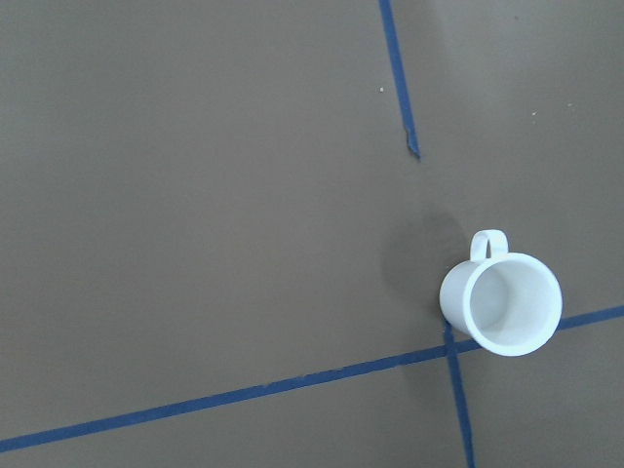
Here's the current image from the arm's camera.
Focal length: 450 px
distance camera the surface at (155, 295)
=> 0.388 metres
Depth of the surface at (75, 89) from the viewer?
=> 0.391 metres
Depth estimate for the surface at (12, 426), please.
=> 0.376 metres
